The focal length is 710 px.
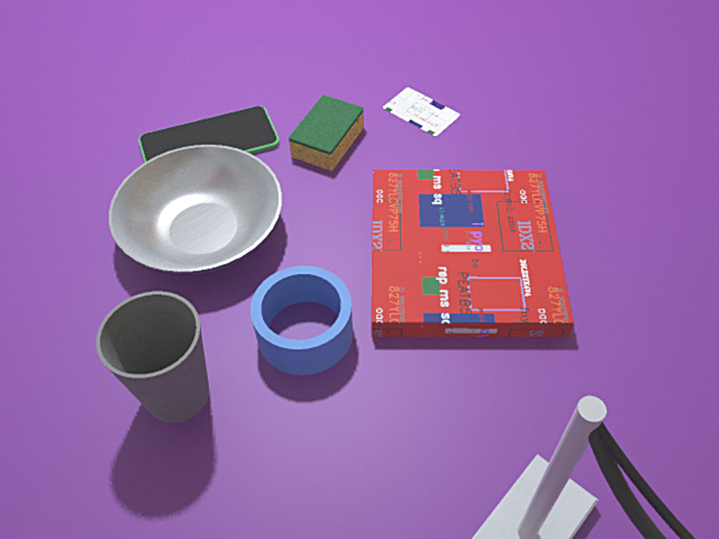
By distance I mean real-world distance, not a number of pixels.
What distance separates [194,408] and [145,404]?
0.045 metres

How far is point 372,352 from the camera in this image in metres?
0.703

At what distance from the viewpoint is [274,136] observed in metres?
0.882

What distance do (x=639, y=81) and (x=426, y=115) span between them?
29.9cm

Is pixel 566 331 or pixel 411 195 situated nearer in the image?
pixel 566 331

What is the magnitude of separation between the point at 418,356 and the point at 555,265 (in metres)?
0.172

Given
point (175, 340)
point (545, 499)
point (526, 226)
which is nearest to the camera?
point (545, 499)

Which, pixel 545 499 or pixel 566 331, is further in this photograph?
pixel 566 331

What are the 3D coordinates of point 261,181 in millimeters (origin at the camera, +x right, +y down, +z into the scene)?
(-110, -99, 809)

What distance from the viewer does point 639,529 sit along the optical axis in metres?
0.438

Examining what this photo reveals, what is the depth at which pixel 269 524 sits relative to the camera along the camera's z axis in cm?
60.4

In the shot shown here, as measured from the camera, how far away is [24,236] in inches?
31.62

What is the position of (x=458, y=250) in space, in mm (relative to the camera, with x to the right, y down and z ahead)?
(104, -19, 744)

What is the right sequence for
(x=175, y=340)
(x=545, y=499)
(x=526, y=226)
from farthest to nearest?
(x=526, y=226), (x=175, y=340), (x=545, y=499)

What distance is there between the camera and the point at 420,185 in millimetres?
801

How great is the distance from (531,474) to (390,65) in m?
0.594

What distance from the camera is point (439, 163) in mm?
860

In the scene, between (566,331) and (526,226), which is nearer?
(566,331)

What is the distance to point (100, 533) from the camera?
604mm

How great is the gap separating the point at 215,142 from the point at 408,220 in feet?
0.894

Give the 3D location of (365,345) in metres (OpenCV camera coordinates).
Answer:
(0.006, 0.075, 0.708)

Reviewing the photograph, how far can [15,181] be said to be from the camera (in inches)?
33.66

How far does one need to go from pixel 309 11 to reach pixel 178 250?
1.538 ft
